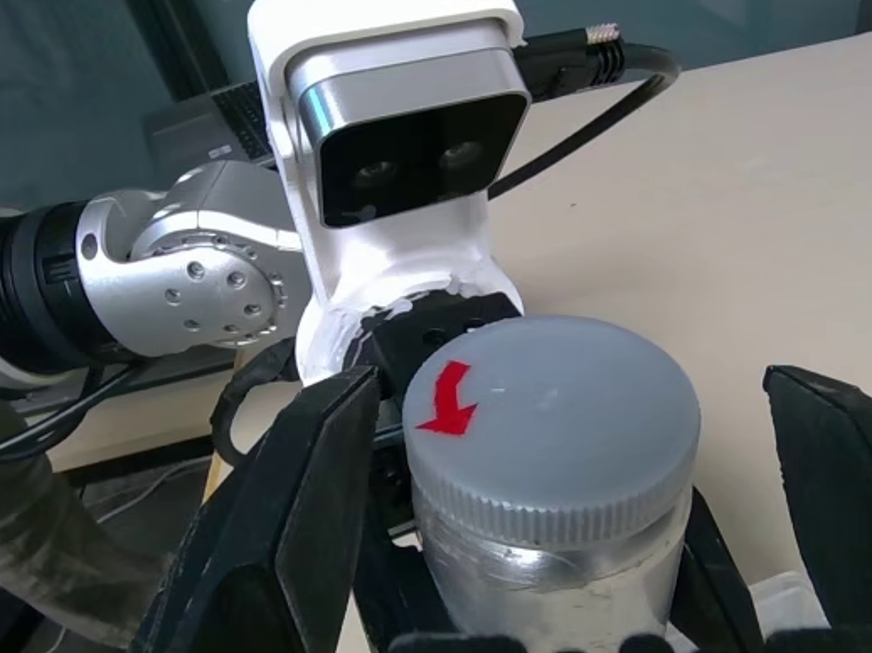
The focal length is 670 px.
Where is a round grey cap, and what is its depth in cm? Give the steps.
Position in the image: (551, 426)
Opposite edges: (404, 432), (699, 432)
Apparent size = 699 - 404 = 295 px
True size ≈ 4.7 cm
Depth = focal length × true size / apparent size = 670 × 4.7 / 295 = 10.7 cm
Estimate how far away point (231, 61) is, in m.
0.926
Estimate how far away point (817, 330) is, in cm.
33.3
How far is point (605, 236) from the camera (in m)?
0.438
